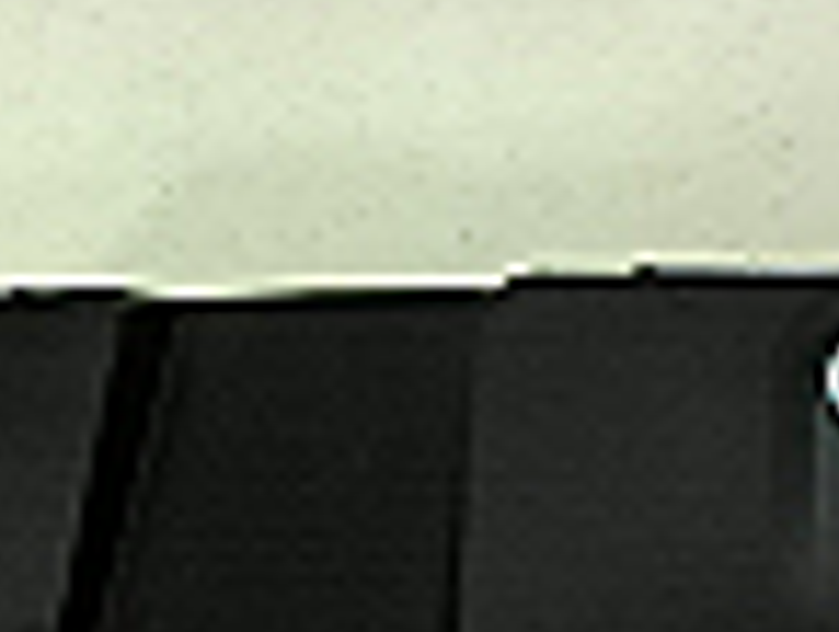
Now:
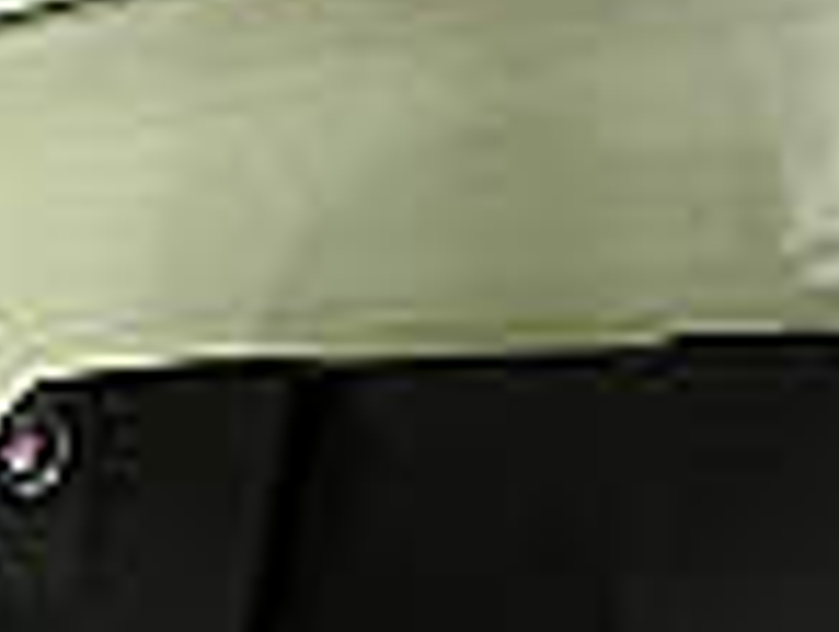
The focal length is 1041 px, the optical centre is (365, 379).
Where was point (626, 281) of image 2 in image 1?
[469, 231]
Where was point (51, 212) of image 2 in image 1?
out of view
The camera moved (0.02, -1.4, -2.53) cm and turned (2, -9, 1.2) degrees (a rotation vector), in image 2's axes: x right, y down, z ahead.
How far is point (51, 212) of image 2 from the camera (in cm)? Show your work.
Match in image 1: out of view, so can't triangulate
Depth by eye ≈ 110.4 cm
